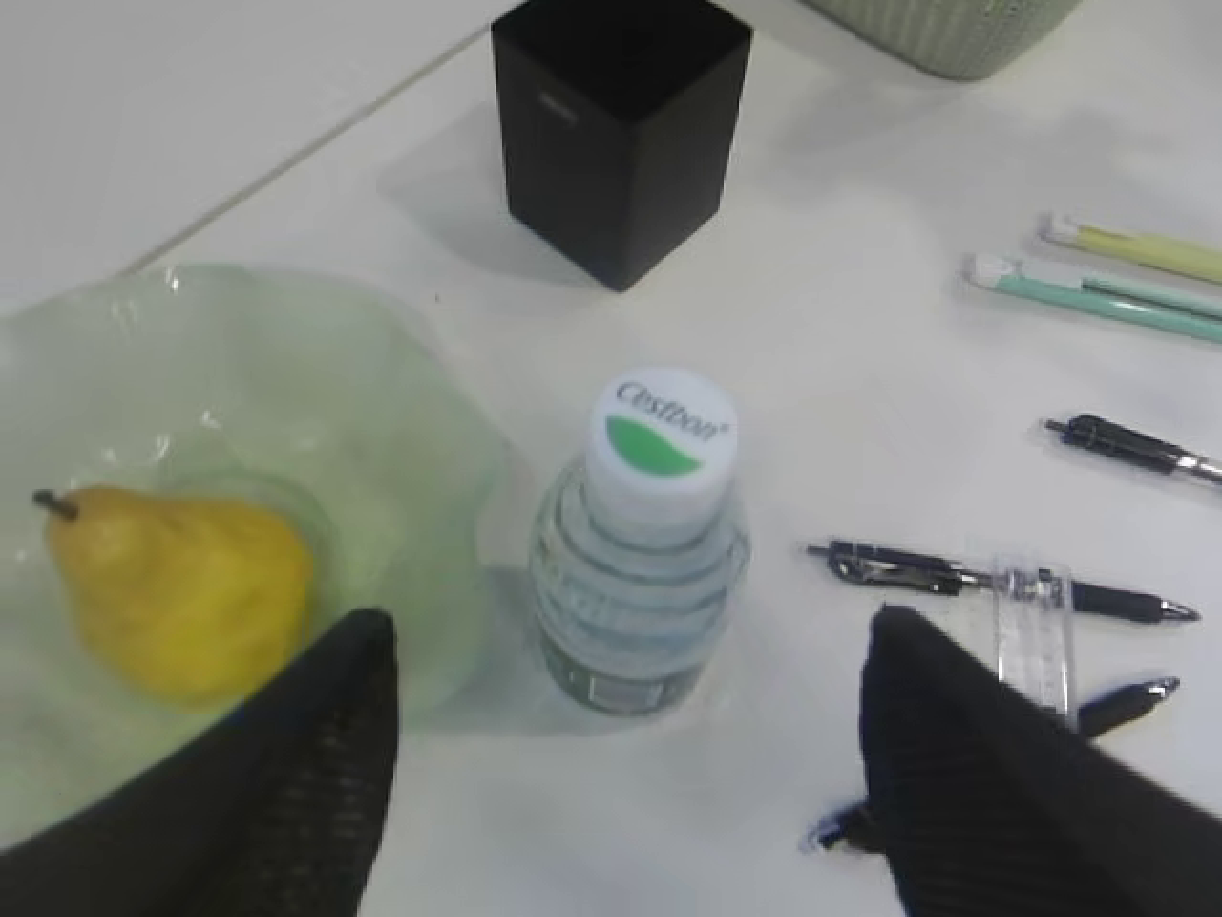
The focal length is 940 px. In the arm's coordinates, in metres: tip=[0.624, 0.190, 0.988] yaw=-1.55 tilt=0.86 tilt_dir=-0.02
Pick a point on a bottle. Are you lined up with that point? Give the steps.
Bottle: at (638, 543)
Where the gripper would land if it went straight down: (589, 836)
Error right in the image ≈ 0.007 m
Error up in the image ≈ 0.048 m
Image right, in the arm's axes = (cos(yaw), sin(yaw)) = (cos(-1.55), sin(-1.55)) = (0.021, -1.000)
Image up, in the arm's axes = (-sin(yaw), cos(yaw)) = (1.000, 0.021)
Move = error right · image right + error up · image up = 0.007 · (0.021, -1.000) + 0.048 · (1.000, 0.021) = (0.048, -0.006) m
Target = tip + move = (0.624, 0.190) + (0.048, -0.006) = (0.672, 0.184) m
Distance to move = √(0.048² + (-0.006)²) = 0.048 m
Lined up (within 0.02 m)? 0.048 ≥ 0.02, so no
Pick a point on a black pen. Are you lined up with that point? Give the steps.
Black pen: at (1093, 434)
Where the gripper would land if it went straight down: (589, 836)
Error right in the image ≈ 0.201 m
Error up in the image ≈ 0.152 m
Image right, in the arm's axes = (cos(yaw), sin(yaw)) = (cos(-1.55), sin(-1.55)) = (0.021, -1.000)
Image up, in the arm's axes = (-sin(yaw), cos(yaw)) = (1.000, 0.021)
Move = error right · image right + error up · image up = 0.201 · (0.021, -1.000) + 0.152 · (1.000, 0.021) = (0.156, -0.198) m
Target = tip + move = (0.624, 0.190) + (0.156, -0.198) = (0.780, -0.008) m
Distance to move = √(0.156² + (-0.198)²) = 0.252 m
Lined up (within 0.02 m)? 0.252 ≥ 0.02, so no
